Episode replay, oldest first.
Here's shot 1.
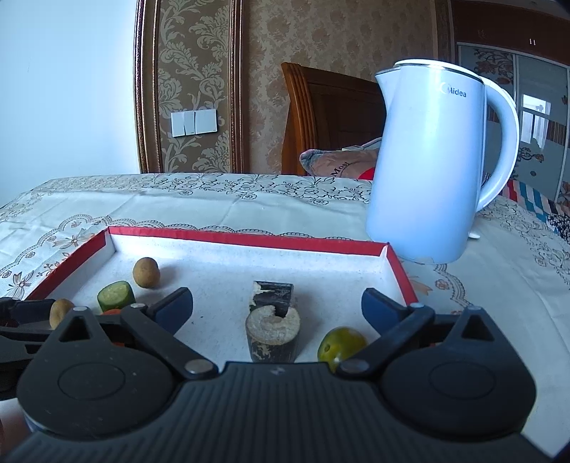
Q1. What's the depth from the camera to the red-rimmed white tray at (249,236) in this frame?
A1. Its depth is about 26.2 cm.

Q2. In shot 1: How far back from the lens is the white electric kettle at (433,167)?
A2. The depth is 25.0 cm.

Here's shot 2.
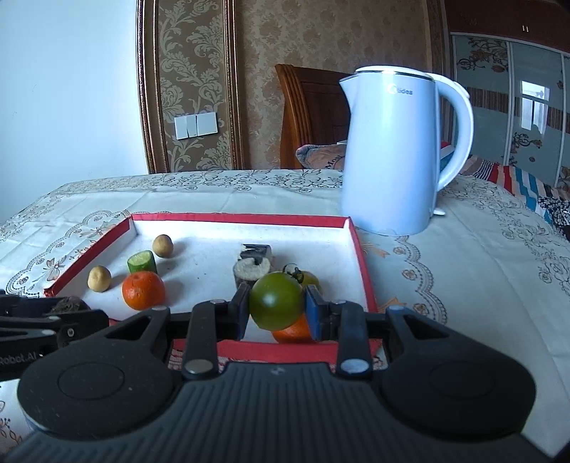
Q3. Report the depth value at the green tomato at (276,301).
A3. It's about 12.5 cm away.

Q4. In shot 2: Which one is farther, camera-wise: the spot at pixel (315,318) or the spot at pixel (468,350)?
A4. That would be the spot at pixel (315,318).

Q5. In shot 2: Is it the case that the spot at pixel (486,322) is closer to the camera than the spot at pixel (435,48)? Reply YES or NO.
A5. YES

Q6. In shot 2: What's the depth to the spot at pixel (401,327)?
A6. The camera is 7.2 cm from the spot at pixel (401,327).

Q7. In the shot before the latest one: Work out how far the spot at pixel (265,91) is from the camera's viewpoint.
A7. I'd say 106.4 cm.

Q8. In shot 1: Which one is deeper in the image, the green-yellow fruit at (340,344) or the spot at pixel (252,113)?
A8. It's the spot at pixel (252,113).

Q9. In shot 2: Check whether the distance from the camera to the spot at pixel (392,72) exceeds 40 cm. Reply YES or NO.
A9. NO

